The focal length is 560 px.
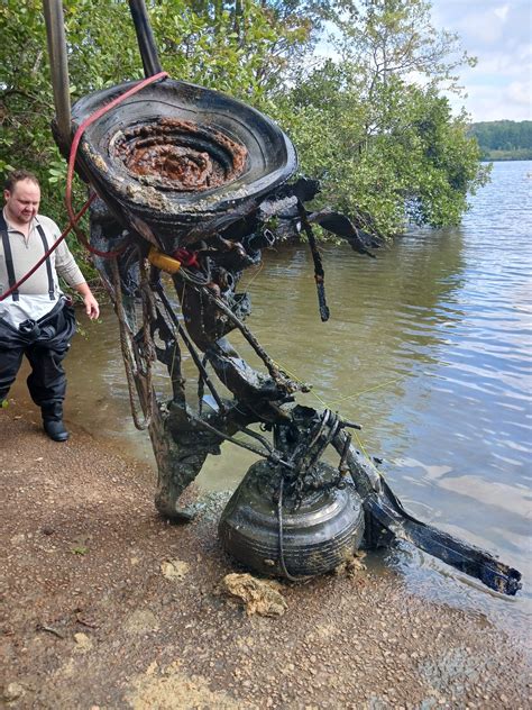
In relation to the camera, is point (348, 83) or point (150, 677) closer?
point (150, 677)

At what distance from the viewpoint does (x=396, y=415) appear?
6398mm

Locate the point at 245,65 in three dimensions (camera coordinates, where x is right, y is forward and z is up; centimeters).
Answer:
(-28, 751, 387)

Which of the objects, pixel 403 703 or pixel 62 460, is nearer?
pixel 403 703

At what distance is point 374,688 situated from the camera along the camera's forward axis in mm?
2748

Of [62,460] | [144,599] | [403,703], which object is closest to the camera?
[403,703]

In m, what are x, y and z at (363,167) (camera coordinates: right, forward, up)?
(2.38, 13.74, 4.58)

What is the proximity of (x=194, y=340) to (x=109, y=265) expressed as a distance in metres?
0.68

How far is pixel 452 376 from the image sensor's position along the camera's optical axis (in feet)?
24.6

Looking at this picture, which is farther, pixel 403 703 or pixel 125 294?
pixel 125 294

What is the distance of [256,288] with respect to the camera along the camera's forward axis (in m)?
12.2

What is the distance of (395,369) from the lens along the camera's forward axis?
7.75 m

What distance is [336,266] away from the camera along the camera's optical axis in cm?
1464

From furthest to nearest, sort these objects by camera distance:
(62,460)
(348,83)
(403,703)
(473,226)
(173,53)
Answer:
(473,226)
(348,83)
(173,53)
(62,460)
(403,703)

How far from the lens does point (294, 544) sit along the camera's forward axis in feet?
10.6

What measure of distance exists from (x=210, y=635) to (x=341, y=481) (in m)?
1.13

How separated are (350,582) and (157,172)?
104 inches

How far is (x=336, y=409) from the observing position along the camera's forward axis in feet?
20.9

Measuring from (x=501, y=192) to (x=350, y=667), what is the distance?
49603mm

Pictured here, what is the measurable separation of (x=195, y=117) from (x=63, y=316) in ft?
8.04

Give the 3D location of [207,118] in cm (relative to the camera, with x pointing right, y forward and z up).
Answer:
(-30, 286, 121)

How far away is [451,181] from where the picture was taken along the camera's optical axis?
20.5 metres

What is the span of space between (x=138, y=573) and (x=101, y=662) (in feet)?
2.27
